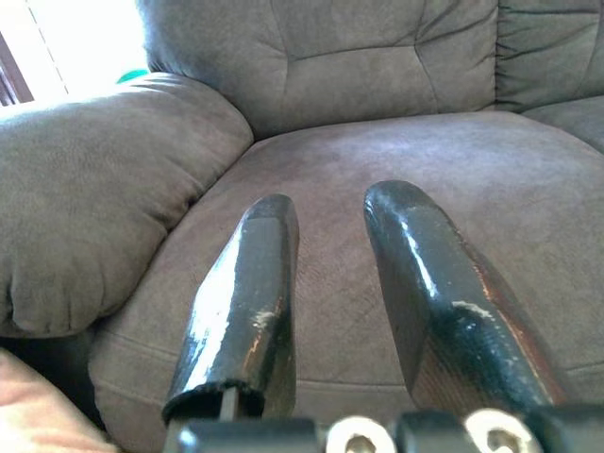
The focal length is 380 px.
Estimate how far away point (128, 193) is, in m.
0.359
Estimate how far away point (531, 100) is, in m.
0.654
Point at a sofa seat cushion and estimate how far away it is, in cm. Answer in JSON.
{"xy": [579, 117], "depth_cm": 53.6}
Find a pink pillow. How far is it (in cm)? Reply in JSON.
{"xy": [41, 422], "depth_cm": 29.5}
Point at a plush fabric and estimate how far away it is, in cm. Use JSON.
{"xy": [296, 63], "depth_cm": 66.6}
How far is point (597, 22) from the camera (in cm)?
61.2
